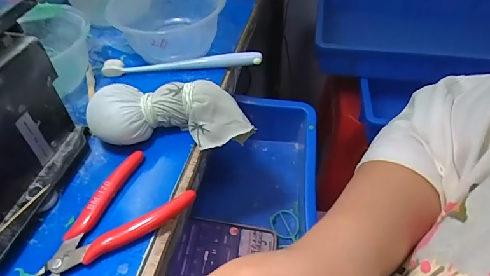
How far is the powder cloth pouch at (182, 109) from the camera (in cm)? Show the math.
Edges: (85, 116), (246, 116)
Real size across the view ≈ 15.1 cm
Apparent size = 246 - 85 = 161 px
Focal length ≈ 360 px
Distance = focal length · real size / apparent size = 360 · 15.1 / 161 = 33.8 cm
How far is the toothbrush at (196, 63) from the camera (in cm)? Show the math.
Edges: (101, 68), (262, 60)
Real size across the view ≈ 18.8 cm
Apparent size = √((262 - 101)² + (68 - 60)²) = 161 px
Distance = focal length · real size / apparent size = 360 · 18.8 / 161 = 42.0 cm
